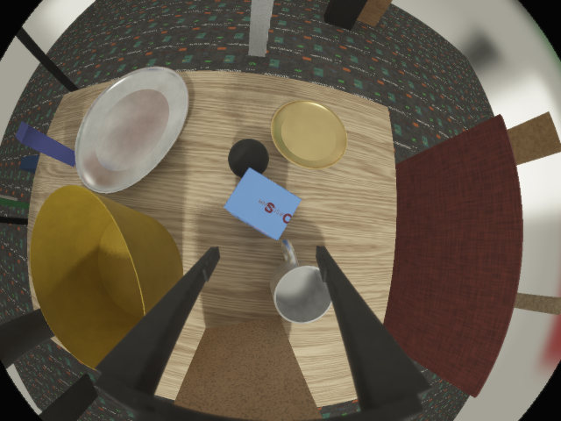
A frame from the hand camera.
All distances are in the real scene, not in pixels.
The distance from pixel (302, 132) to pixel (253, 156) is 4.7 inches.
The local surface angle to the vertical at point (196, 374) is 0 deg.
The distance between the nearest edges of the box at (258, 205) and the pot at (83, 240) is 3.5 inches.
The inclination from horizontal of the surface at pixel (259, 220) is 1 deg.
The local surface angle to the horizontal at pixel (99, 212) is 85 deg.
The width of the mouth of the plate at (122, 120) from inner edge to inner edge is 10.1 inches.
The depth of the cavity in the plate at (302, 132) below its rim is 0.4 inches.
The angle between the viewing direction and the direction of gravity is 10 deg.
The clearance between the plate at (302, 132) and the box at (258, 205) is 2.6 inches.
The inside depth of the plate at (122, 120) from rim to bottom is 0.9 inches.
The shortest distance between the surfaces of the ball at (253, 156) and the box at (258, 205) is 0.4 inches.
